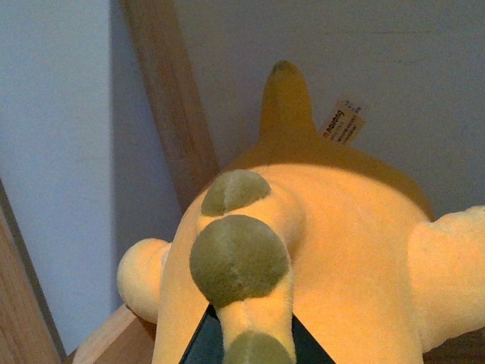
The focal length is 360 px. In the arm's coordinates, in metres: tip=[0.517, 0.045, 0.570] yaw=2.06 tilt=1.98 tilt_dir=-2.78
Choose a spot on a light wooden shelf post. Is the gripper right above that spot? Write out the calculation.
Light wooden shelf post: at (169, 94)
Going straight down, the gripper lands at: (238, 288)
Offset right in the image: about -0.013 m
Offset up in the image: about 0.195 m
Image right, in the arm's axes = (cos(yaw), sin(yaw)) = (cos(2.06), sin(2.06)) = (-0.470, 0.883)
Image up, in the arm's axes = (-sin(yaw), cos(yaw)) = (-0.883, -0.470)
Move = offset right * image right + offset up * image up = -0.013 * (-0.470, 0.883) + 0.195 * (-0.883, -0.470) = (-0.166, -0.103) m
New position = tip + move = (0.517, 0.045) + (-0.166, -0.103) = (0.351, -0.058) m
Length of the move = sqrt((-0.166)^2 + (-0.103)^2) = 0.195 m
Lined up (within 0.02 m)? 0.195 >= 0.02, so no
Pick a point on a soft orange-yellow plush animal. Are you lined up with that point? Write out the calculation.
Soft orange-yellow plush animal: at (348, 257)
Going straight down, the gripper lands at: (238, 288)
Offset right in the image: about 0.036 m
Offset up in the image: about 0.015 m
Image right, in the arm's axes = (cos(yaw), sin(yaw)) = (cos(2.06), sin(2.06)) = (-0.470, 0.883)
Image up, in the arm's axes = (-sin(yaw), cos(yaw)) = (-0.883, -0.470)
Move = offset right * image right + offset up * image up = 0.036 * (-0.470, 0.883) + 0.015 * (-0.883, -0.470) = (-0.030, 0.025) m
New position = tip + move = (0.517, 0.045) + (-0.030, 0.025) = (0.487, 0.070) m
Length of the move = sqrt((-0.030)^2 + 0.025^2) = 0.039 m
Lined up (within 0.02 m)? 0.039 >= 0.02, so no
